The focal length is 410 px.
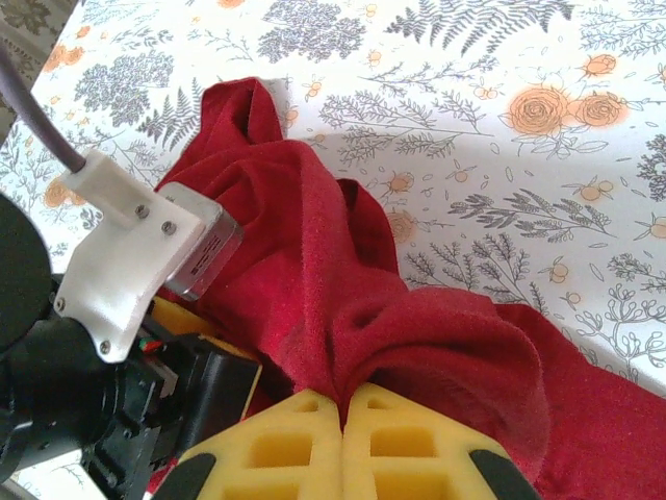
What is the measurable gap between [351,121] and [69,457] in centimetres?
39.2

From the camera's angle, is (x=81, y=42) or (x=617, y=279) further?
(x=81, y=42)

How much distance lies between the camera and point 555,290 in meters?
0.273

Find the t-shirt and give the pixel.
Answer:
(313, 261)

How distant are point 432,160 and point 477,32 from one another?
0.126m

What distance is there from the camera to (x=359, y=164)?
349 millimetres

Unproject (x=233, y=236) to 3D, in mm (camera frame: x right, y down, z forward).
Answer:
(-50, -6, 197)

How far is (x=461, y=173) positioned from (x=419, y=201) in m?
0.039

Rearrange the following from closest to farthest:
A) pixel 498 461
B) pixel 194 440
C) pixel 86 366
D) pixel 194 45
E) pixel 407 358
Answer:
pixel 498 461, pixel 407 358, pixel 86 366, pixel 194 440, pixel 194 45

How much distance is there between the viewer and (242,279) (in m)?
0.231

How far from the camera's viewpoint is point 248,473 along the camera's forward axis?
0.059 metres

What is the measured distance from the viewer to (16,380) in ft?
0.451

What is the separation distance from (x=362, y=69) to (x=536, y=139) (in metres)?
0.168

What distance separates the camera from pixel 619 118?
0.956ft

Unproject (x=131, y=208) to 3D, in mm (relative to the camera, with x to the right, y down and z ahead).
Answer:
(-84, -17, 166)

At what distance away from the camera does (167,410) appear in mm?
172

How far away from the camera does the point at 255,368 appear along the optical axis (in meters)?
0.207

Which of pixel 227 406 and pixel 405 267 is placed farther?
pixel 405 267
